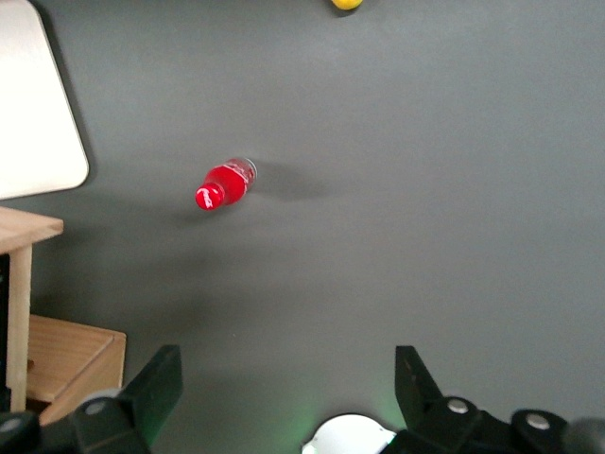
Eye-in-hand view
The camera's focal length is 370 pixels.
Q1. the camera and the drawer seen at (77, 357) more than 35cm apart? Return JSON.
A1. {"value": true}

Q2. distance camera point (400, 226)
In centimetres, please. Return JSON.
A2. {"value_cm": 59.3}

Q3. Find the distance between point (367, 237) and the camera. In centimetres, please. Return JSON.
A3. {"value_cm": 59.8}

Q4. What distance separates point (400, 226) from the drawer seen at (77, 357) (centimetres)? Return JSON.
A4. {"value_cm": 54.6}

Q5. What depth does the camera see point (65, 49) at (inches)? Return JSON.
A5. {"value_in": 20.4}

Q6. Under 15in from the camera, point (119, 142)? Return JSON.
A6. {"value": false}

